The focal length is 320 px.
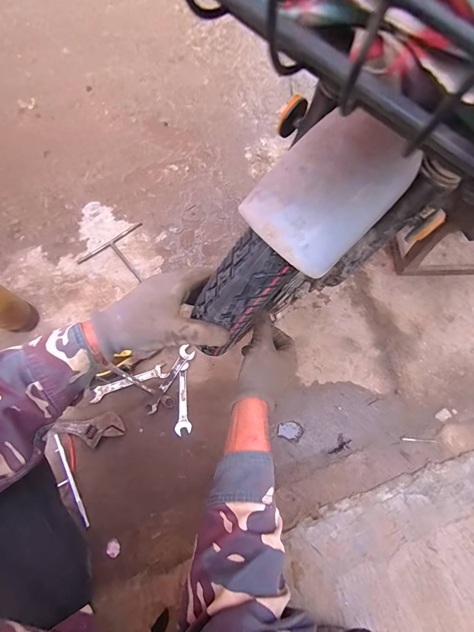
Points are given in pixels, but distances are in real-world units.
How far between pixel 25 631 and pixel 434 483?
65.7cm

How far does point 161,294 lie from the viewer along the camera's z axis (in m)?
0.351

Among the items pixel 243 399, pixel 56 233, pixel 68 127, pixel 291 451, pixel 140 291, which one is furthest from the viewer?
pixel 68 127

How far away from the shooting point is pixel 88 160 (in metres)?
0.844

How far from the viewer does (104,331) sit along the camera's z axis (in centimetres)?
33.5

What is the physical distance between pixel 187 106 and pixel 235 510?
0.970 meters

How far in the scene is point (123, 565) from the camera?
1.898 feet

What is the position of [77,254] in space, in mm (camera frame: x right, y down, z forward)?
(-384, -147, 772)

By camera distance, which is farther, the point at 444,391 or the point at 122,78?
the point at 122,78

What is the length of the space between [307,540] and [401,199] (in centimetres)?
58.3

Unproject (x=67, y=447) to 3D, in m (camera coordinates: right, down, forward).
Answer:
(-0.341, 0.264, 0.644)

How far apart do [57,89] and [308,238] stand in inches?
40.96

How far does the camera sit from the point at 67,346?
32.2cm

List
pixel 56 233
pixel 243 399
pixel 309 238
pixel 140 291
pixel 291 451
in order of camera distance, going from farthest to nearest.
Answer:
1. pixel 56 233
2. pixel 291 451
3. pixel 243 399
4. pixel 140 291
5. pixel 309 238

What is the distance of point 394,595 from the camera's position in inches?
20.46

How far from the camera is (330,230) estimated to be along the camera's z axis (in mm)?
273

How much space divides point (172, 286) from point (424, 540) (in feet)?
2.004

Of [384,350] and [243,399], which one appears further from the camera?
[384,350]

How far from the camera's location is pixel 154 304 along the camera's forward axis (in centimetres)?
34.5

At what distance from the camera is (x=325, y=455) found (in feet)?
2.101

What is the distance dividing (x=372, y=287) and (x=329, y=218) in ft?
1.724

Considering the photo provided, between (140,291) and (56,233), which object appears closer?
(140,291)

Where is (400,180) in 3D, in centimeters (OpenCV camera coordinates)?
(14.4, -12.0, 28.2)
